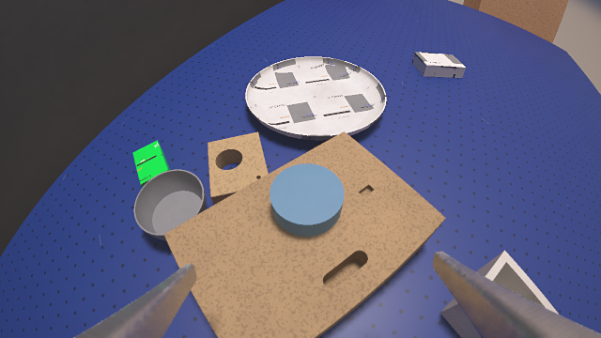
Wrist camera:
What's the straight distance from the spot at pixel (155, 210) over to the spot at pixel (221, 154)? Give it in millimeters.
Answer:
90
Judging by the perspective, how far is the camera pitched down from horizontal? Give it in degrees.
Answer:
50
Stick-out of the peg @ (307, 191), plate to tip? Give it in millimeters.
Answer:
17
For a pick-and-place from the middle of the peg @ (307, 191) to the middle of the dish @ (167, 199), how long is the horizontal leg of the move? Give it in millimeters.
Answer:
126
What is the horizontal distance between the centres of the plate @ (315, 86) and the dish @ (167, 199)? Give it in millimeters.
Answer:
227
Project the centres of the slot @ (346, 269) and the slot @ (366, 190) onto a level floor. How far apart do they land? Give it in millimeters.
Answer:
66
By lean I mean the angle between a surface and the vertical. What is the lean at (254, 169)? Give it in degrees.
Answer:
90
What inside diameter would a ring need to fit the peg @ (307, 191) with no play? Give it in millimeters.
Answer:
52
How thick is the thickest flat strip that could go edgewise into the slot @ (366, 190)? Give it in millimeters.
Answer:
7
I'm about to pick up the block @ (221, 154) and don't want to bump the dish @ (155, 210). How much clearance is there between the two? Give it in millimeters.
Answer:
5
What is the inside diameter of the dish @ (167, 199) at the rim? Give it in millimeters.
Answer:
69
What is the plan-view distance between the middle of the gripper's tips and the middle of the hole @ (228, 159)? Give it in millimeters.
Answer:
162
